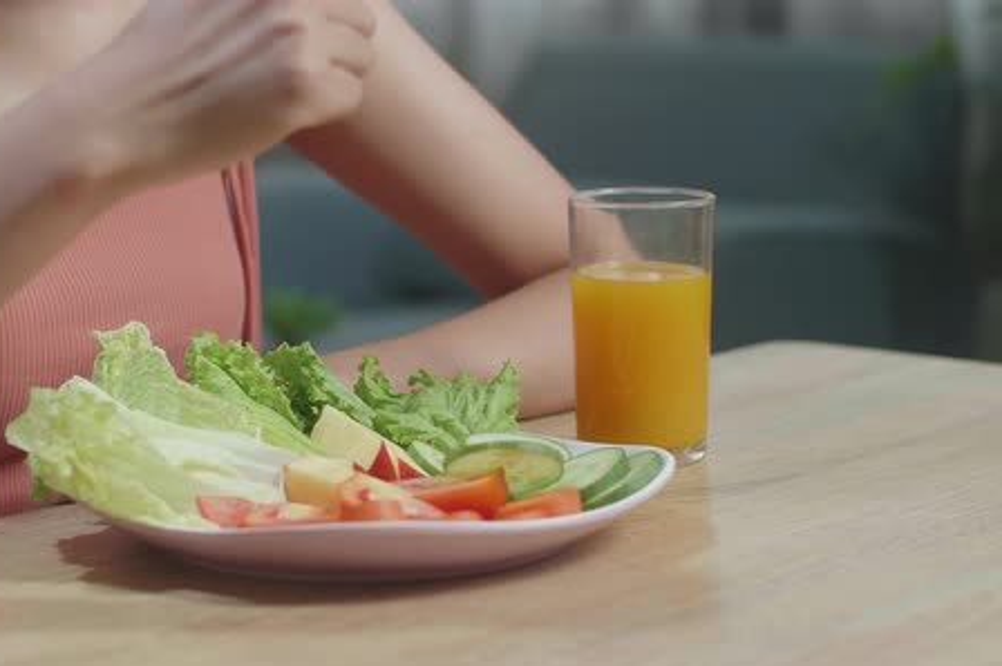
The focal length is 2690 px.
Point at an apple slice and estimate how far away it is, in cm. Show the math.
Location: (354, 441)
Endpoints: (316, 425), (423, 472)
Apparent size = sqrt((423 - 316)**2 + (472 - 425)**2) = 117 px
Actual size ~ 5.2 cm
Depth = focal length * actual size / apparent size = 2690 * 5.2 / 117 = 119.6 cm
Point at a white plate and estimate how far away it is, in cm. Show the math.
Location: (392, 541)
Endpoints: (106, 519), (669, 479)
Apparent size = sqrt((669 - 106)**2 + (519 - 479)**2) = 564 px
Actual size ~ 22.4 cm
Depth = focal length * actual size / apparent size = 2690 * 22.4 / 564 = 106.8 cm
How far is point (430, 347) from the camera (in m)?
1.47
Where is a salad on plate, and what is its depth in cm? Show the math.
Location: (303, 445)
Endpoints: (12, 423), (660, 468)
Apparent size = sqrt((660 - 12)**2 + (468 - 423)**2) = 650 px
Actual size ~ 27.6 cm
Depth = focal length * actual size / apparent size = 2690 * 27.6 / 650 = 114.2 cm
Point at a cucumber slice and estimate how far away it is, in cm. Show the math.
Location: (513, 461)
Endpoints: (450, 459), (562, 468)
Apparent size = sqrt((562 - 450)**2 + (468 - 459)**2) = 112 px
Actual size ~ 4.7 cm
Depth = focal length * actual size / apparent size = 2690 * 4.7 / 112 = 112.9 cm
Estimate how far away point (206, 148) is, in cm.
109.9
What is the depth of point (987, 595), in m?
1.06
